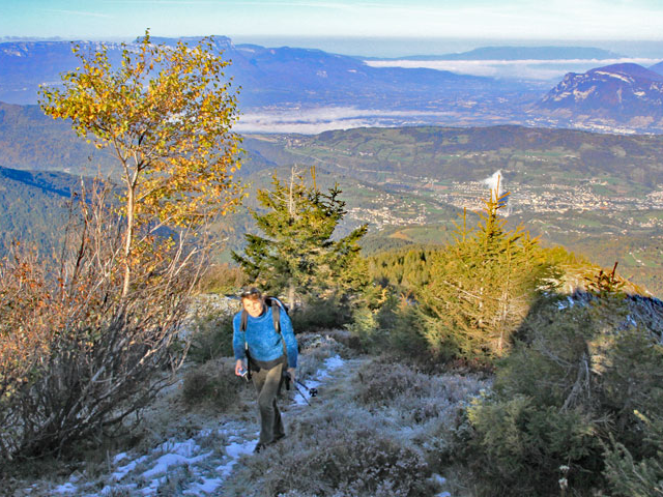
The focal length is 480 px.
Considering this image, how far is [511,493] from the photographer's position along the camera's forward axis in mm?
4089

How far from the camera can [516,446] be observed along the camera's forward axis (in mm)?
4296

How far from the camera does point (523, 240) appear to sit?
10.3 m

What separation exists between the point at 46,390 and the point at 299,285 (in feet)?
42.1

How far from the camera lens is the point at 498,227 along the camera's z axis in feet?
34.5

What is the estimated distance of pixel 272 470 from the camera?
478cm

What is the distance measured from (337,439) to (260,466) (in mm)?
856

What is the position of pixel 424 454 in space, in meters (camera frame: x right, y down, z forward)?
(1.00, 2.21, 5.12)

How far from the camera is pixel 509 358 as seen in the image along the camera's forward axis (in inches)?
208

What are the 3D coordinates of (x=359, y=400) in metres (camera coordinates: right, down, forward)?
(0.45, 2.34, 7.36)

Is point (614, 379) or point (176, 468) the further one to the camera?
point (176, 468)

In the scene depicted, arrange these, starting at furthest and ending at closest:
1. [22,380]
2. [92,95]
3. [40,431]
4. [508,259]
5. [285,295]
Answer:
[285,295] → [508,259] → [92,95] → [40,431] → [22,380]

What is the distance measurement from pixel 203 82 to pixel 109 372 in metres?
4.71

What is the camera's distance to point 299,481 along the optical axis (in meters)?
4.54

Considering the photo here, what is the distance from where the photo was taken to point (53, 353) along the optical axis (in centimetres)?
453

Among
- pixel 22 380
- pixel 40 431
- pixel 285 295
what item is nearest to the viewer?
pixel 22 380

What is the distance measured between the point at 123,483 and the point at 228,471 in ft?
3.45

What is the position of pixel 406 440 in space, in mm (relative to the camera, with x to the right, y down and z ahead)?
(881, 2244, 5558)

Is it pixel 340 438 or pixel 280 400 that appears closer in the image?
pixel 340 438

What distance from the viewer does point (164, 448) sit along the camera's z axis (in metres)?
5.62

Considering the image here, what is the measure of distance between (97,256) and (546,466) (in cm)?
497

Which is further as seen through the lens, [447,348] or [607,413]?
[447,348]

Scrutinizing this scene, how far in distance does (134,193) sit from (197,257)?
195cm
